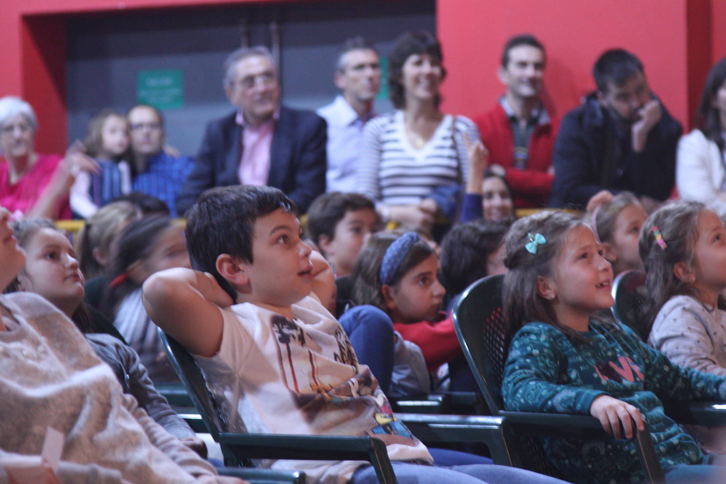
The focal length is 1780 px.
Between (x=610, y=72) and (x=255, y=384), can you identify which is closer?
(x=255, y=384)

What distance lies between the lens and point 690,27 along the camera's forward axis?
407 inches

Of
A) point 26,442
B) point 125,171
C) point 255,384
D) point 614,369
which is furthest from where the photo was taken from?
point 125,171

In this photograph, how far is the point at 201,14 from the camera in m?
12.9

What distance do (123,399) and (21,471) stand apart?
71cm

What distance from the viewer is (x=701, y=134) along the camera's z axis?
27.9ft

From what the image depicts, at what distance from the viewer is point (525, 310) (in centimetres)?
444

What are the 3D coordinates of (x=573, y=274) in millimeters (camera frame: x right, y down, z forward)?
(523, 82, 4425)

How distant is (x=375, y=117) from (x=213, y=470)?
6774mm

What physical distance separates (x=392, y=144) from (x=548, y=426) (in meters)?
4.91

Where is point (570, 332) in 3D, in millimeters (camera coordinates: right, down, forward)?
(506, 222, 4337)

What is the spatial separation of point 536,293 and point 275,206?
89 cm

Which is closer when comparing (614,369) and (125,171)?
(614,369)

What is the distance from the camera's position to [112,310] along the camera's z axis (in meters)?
5.65

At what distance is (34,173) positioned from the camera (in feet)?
32.3

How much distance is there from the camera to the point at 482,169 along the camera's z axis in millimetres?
7995

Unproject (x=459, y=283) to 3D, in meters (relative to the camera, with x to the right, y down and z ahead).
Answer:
(0.35, 0.15, 6.38)

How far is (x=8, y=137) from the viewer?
9.79m

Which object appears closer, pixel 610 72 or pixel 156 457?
pixel 156 457

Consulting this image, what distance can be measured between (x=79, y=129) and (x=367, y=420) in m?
10.1

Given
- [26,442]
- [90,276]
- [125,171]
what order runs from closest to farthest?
1. [26,442]
2. [90,276]
3. [125,171]

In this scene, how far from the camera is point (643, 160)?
8.89 metres

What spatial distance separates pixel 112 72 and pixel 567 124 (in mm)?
5444
